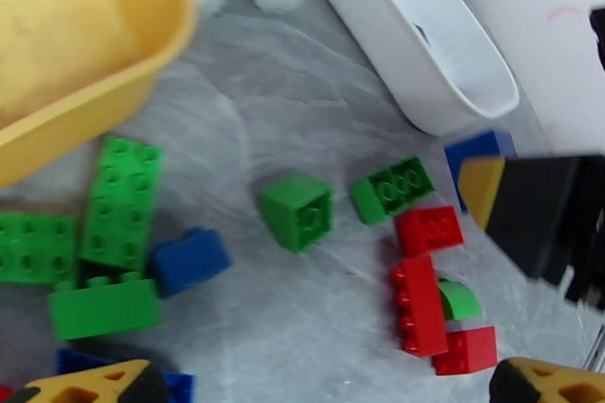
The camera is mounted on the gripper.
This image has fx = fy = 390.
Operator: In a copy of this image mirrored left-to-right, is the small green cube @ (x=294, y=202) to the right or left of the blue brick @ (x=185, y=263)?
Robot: Left.
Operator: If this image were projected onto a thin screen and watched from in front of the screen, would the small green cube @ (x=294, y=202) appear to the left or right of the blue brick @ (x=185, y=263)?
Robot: Right.
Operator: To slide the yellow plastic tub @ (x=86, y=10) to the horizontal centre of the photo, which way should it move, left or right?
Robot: Right.
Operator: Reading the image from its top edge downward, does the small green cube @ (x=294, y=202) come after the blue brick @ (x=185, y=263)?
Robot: No.
